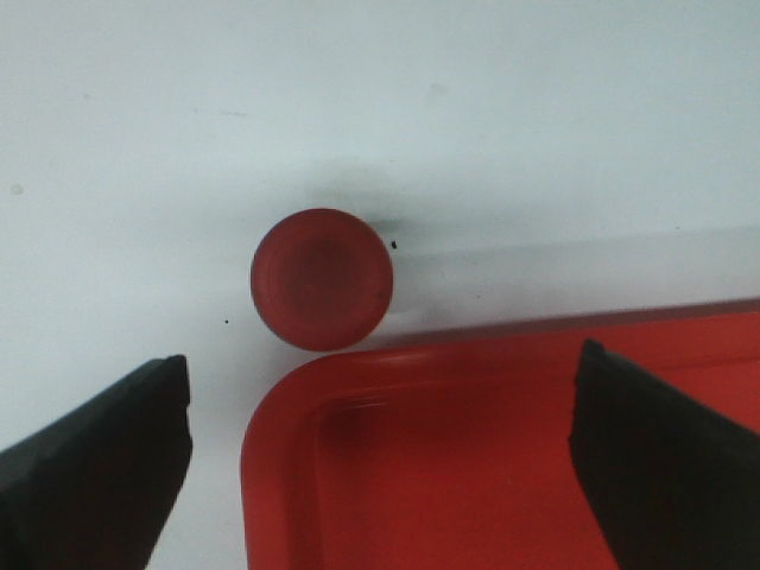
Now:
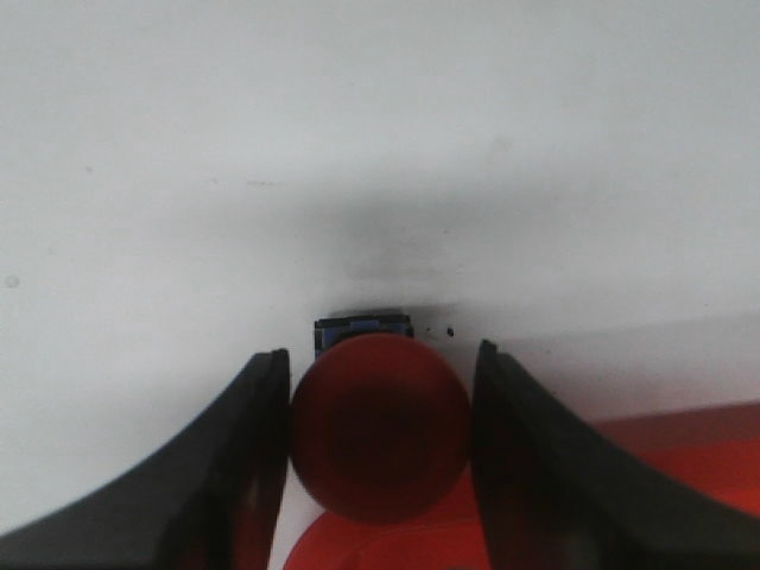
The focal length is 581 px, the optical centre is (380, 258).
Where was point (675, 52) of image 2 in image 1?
[587, 16]
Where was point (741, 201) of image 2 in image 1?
[637, 143]
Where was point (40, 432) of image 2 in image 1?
[35, 322]
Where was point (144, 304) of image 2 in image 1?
[128, 214]
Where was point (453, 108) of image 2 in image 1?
[400, 55]
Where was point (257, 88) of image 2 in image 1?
[230, 30]
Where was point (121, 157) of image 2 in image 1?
[110, 85]
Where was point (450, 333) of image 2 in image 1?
[394, 245]
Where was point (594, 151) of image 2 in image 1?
[518, 97]
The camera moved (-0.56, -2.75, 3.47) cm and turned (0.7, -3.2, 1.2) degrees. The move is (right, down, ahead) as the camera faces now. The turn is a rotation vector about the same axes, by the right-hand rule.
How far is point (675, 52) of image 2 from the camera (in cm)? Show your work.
Same point in image 1: (587, 16)
Lens distortion: small
Without the rotation = (587, 16) rotated by (-0.7, 3.2, -1.2) degrees = (618, 14)
Disparity in x = 618 - 675 = -57 px
Pixels from centre = 618 - 380 = 238 px
Depth = (focal length × move right - pixels from centre × move ahead) / disparity = (581 × (-0.56) - 238 × 3.47) / (-57) = (-325.36 - 825.86) / (-57) = -1151.22 / (-57) = 20.2 cm
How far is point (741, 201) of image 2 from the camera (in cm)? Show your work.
Same point in image 1: (637, 143)
Lens distortion: small
Without the rotation = (637, 143) rotated by (-0.7, 3.2, -1.2) degrees = (674, 142)
Disparity in x = 674 - 741 = -67 px
Pixels from centre = 674 - 380 = 294 px
Depth = (focal length × move right - pixels from centre × move ahead) / disparity = (581 × (-0.56) - 294 × 3.47) / (-67) = (-325.36 - 1020.18) / (-67) = -1345.54 / (-67) = 20.1 cm
